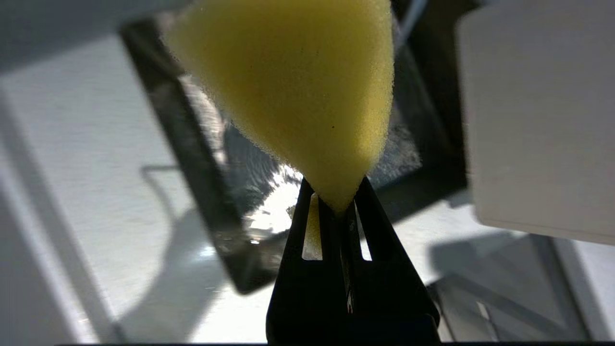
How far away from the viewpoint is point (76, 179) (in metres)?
0.424

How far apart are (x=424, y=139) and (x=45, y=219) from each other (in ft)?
2.223

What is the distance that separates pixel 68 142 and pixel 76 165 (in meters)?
0.033

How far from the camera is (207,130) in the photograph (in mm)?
644

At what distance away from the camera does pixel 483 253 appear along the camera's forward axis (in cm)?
46.7

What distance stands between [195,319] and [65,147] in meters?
0.300

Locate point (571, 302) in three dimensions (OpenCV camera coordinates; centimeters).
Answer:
(46.2, 22.2, 53.8)

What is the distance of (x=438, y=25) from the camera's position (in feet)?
1.884

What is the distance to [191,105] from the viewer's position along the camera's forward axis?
25.26 inches

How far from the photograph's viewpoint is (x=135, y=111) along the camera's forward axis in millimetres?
432

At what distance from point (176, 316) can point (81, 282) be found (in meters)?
0.135

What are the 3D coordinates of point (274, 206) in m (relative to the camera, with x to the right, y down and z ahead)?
(-0.068, 0.064, 0.645)

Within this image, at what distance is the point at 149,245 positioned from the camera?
437mm

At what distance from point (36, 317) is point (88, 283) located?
70 millimetres

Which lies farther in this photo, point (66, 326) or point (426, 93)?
point (426, 93)

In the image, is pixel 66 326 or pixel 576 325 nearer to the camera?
pixel 66 326

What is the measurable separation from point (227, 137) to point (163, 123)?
194 millimetres

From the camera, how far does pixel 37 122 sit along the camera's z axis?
0.417m

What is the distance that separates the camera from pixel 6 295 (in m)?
0.337

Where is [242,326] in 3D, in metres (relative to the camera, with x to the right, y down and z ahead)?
(-0.094, 0.217, 0.448)
